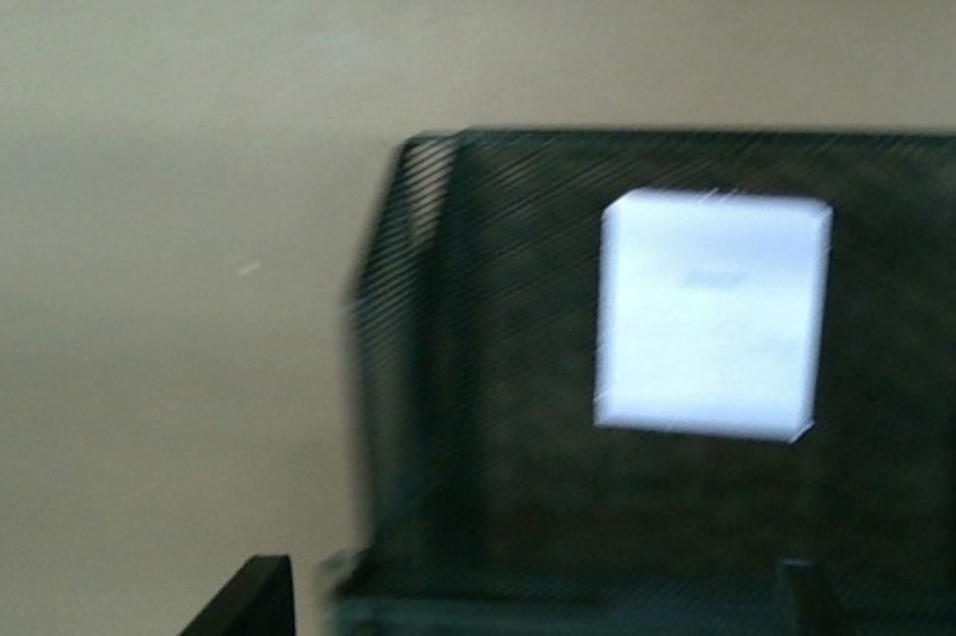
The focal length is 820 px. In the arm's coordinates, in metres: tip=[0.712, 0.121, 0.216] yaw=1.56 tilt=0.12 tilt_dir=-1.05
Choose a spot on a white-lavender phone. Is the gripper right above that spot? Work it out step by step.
White-lavender phone: at (715, 312)
Spot straight below the gripper: (600, 381)
Error right in the image ≈ 0.041 m
Error up in the image ≈ 0.026 m
Image right, in the arm's axes = (cos(yaw), sin(yaw)) = (cos(1.56), sin(1.56)) = (0.011, 1.000)
Image up, in the arm's axes = (-sin(yaw), cos(yaw)) = (-1.000, 0.011)
Move = error right × image right + error up × image up = 0.041 × (0.011, 1.000) + 0.026 × (-1.000, 0.011) = (-0.026, 0.041) m
New position = tip + move = (0.712, 0.121) + (-0.026, 0.041) = (0.686, 0.162) m
Distance to move = √((-0.026)² + 0.041²) = 0.049 m
Lined up (within 0.02 m)? 0.049 ≥ 0.02, so no
